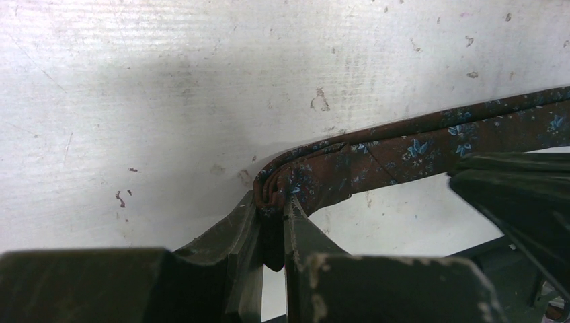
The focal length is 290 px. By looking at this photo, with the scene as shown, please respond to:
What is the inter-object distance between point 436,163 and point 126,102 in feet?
0.63

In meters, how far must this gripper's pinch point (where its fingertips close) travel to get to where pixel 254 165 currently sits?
0.02

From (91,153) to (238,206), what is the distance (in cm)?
7.3

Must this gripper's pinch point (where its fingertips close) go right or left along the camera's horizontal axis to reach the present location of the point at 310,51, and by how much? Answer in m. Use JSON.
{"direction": "right", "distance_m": 0.019}

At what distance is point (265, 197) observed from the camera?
0.14 meters

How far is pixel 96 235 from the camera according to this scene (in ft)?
0.46

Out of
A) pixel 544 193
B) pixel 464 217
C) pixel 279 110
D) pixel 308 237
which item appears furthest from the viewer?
pixel 464 217

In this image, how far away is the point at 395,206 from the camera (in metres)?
0.21

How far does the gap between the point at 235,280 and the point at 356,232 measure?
0.505 feet

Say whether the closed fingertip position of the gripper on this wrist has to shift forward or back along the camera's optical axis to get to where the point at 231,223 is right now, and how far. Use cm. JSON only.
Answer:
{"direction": "back", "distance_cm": 5.0}

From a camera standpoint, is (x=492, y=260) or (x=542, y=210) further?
(x=492, y=260)

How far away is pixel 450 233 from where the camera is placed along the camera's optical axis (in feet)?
0.83

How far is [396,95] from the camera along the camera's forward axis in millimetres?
184

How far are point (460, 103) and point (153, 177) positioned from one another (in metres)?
0.21

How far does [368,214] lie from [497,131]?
0.368 ft

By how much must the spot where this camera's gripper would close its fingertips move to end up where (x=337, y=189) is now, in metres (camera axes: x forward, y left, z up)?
(0.024, -0.037, 0.002)

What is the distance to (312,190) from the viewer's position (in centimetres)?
15.9

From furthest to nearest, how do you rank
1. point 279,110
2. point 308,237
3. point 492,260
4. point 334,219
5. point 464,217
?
point 492,260 > point 464,217 > point 334,219 > point 279,110 > point 308,237

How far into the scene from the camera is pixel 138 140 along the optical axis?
0.14 metres

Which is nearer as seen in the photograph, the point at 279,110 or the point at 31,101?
the point at 31,101

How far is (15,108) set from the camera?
0.12 meters

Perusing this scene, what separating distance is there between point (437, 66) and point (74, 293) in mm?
216

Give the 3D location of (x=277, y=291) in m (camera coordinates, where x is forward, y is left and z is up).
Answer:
(0.197, 0.004, -0.086)

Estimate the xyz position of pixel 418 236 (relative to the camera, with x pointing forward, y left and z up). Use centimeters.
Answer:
(23.6, -11.0, -5.8)

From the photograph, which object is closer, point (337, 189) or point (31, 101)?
point (31, 101)

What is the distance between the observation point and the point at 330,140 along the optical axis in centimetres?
17.3

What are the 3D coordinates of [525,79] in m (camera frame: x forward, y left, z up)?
(0.227, -0.192, 0.067)
